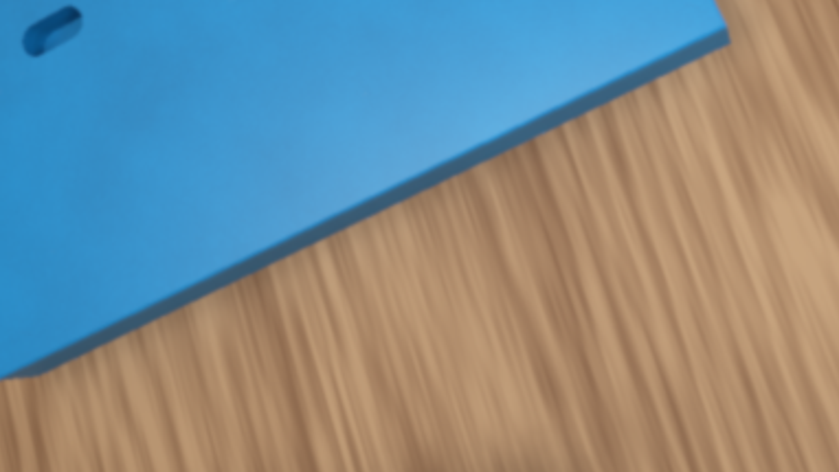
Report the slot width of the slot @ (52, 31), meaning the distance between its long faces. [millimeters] around 8 mm
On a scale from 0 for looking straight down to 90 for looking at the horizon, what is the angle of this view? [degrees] around 20°
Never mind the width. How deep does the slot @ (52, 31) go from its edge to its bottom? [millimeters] around 8 mm
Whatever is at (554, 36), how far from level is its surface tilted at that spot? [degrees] around 0°
